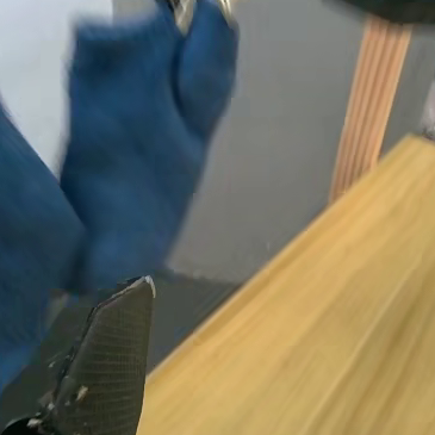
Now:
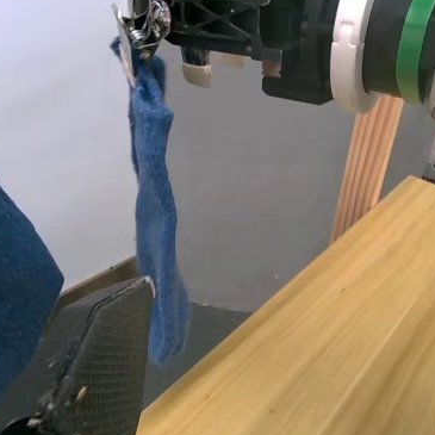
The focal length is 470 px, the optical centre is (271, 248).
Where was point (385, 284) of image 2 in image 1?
[388, 243]
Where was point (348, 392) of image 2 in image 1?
[356, 350]
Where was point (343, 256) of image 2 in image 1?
[345, 217]
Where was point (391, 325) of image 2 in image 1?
[396, 284]
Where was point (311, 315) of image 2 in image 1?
[315, 275]
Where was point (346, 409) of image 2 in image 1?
[354, 366]
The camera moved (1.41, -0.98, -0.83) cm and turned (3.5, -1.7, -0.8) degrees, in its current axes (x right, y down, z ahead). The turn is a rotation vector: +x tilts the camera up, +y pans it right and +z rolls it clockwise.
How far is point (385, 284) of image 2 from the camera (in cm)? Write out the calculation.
Same point in image 1: (388, 243)
Lens distortion: small
With the camera's turn undone = (388, 243) rotated by (-3.5, 1.7, 0.8) degrees = (403, 274)
Shift in x = 403 − 385 = 18 px
Pixels from centre = 403 − 271 = 132 px
Depth = (focal length × move right − pixels from centre × move ahead) / shift = (470 × 1.41 − 132 × (-0.83)) / 18 = (662.7 − (-109.56)) / 18 = 772.26 / 18 = 42.9 cm
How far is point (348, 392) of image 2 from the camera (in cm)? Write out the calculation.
Same point in image 1: (356, 350)
Lens distortion: small
With the camera's turn undone = (356, 350) rotated by (-3.5, 1.7, 0.8) degrees = (370, 383)
Shift in x = 370 − 348 = 22 px
Pixels from centre = 370 − 271 = 99 px
Depth = (focal length × move right − pixels from centre × move ahead) / shift = (470 × 1.41 − 99 × (-0.83)) / 22 = (662.7 − (-82.17)) / 22 = 744.87 / 22 = 33.9 cm
